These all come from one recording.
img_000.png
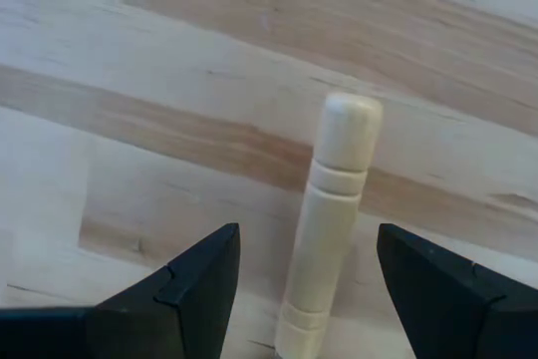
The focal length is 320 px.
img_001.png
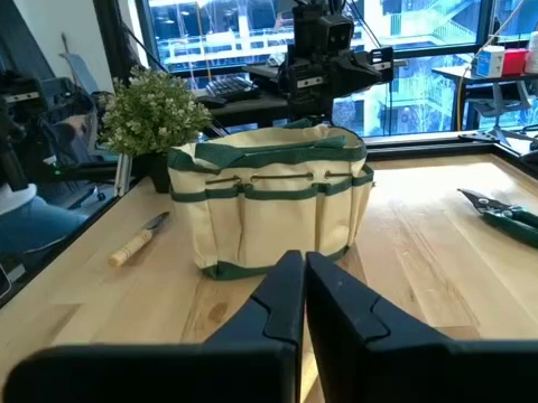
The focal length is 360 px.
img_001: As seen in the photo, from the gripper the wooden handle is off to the left.
